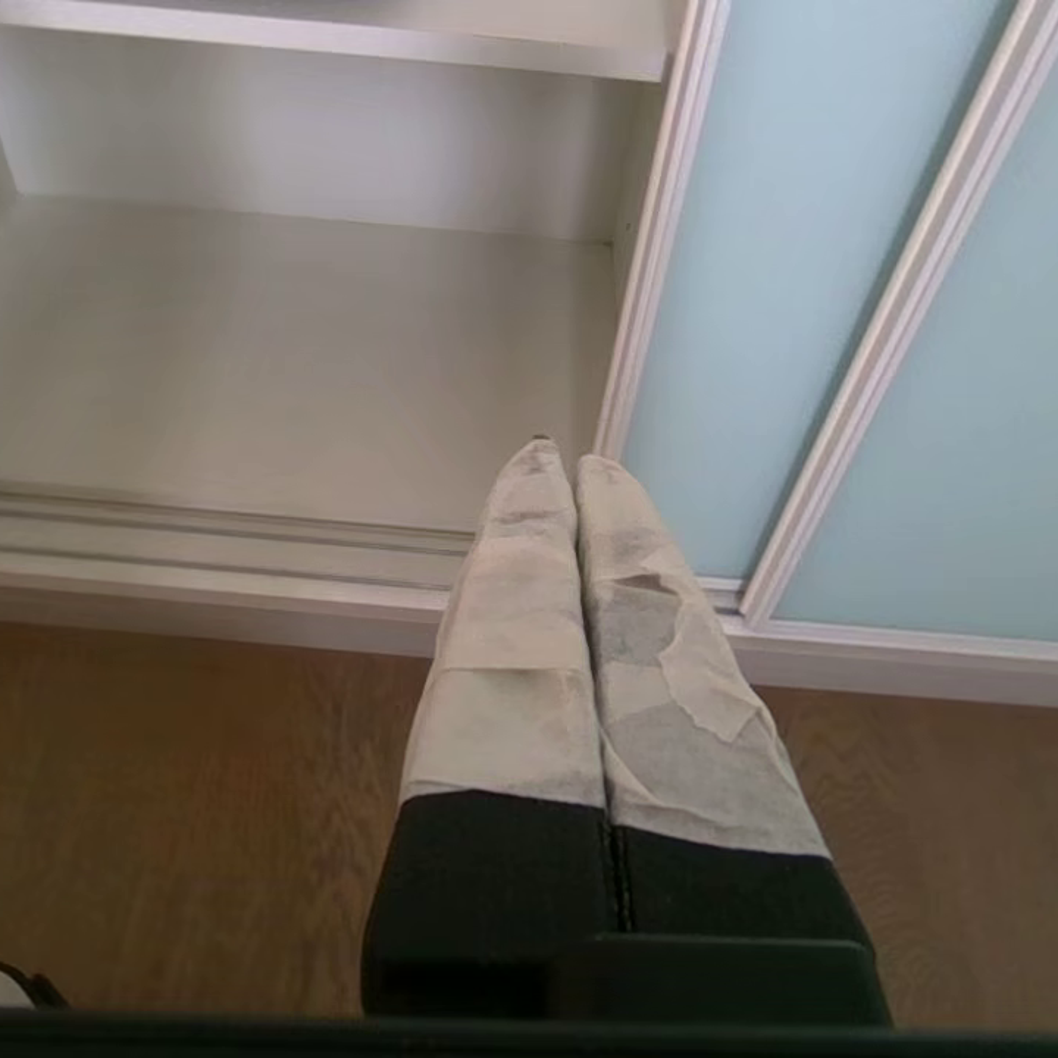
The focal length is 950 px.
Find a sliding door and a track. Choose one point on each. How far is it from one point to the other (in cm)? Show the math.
Sliding door: at (782, 296), depth ~ 60.0 cm
Track: at (121, 535), depth ~ 85.2 cm
Gap in the image plane ~ 53.7 cm
Depth gap = 85.2 - 60.0 = 25.2 cm
Distance = sqrt(gap in the image plane**2 + depth gap**2) = sqrt(53.7**2 + 25.2**2) = 59.3 cm
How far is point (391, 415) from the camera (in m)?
0.948
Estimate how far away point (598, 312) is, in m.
1.042
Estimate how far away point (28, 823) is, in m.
0.754
